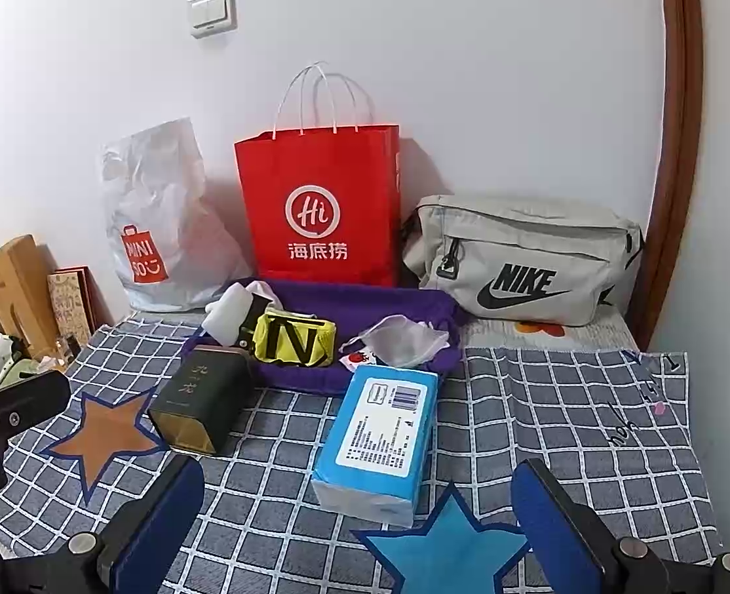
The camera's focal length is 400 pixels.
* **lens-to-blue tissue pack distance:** 35.5 cm
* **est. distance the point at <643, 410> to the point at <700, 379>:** 19.2 cm
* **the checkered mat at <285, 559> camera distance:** 29.3 cm
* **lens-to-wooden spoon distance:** no wooden spoon in view
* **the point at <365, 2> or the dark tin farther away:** the point at <365, 2>
